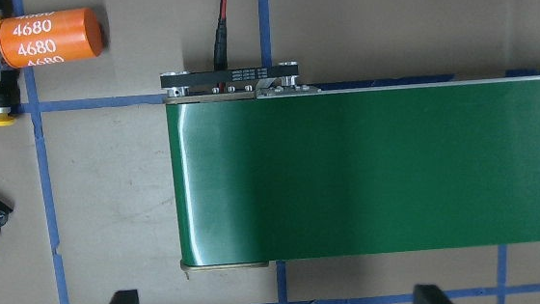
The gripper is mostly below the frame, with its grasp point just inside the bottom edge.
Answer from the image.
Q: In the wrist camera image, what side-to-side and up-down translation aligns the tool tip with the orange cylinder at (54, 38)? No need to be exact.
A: Left: 18 cm, then up: 12 cm.
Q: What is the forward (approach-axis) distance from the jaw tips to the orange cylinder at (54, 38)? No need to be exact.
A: 26 cm.
